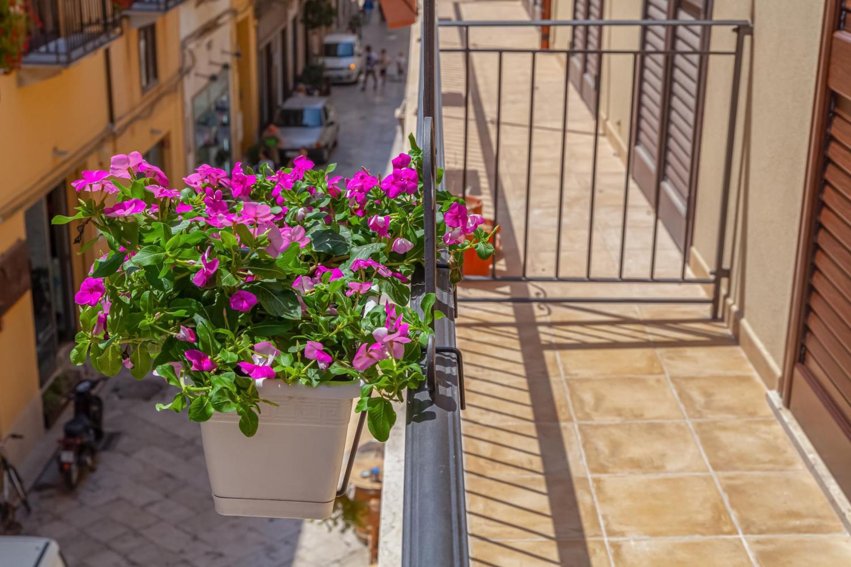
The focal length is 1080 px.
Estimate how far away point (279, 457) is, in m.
1.736
